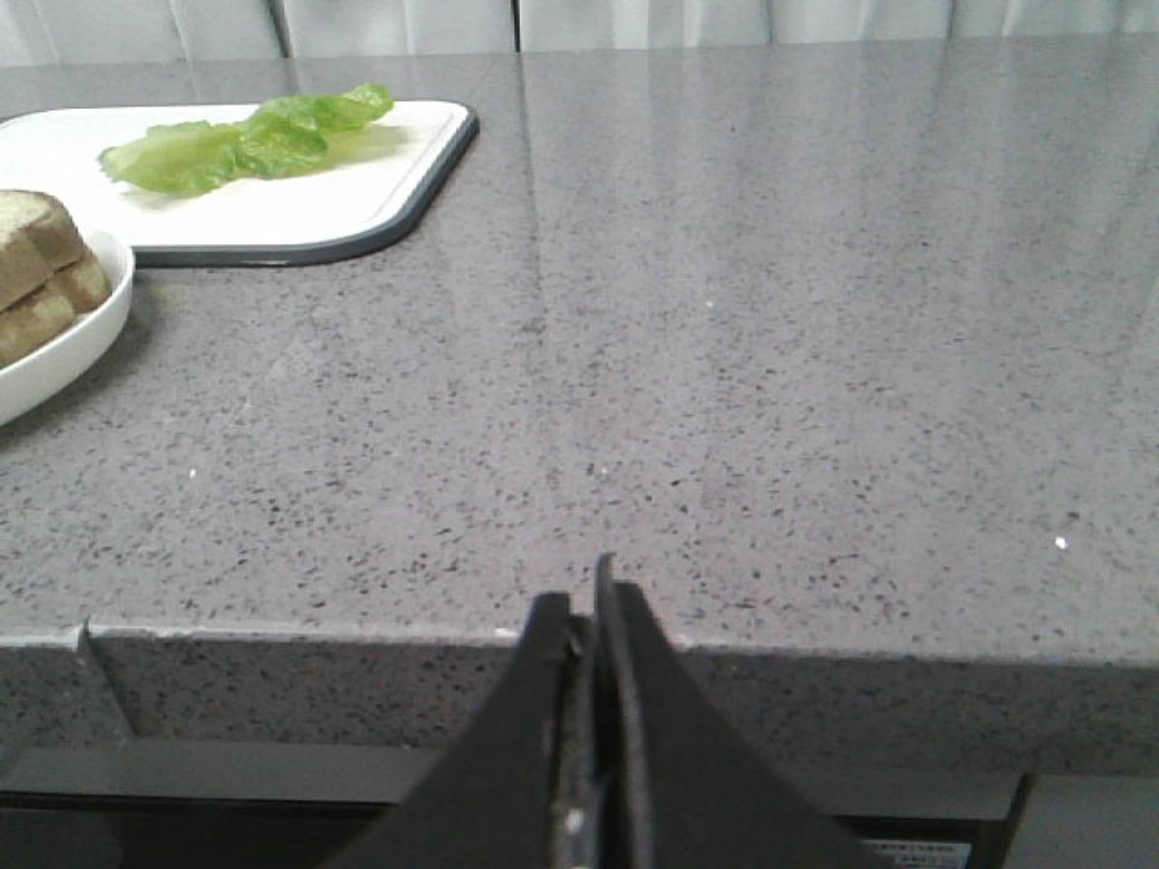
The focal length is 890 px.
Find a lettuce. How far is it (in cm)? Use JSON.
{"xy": [245, 143], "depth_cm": 46.0}
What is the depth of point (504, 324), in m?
0.322
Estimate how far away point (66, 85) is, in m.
0.701
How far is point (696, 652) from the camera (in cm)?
19.2
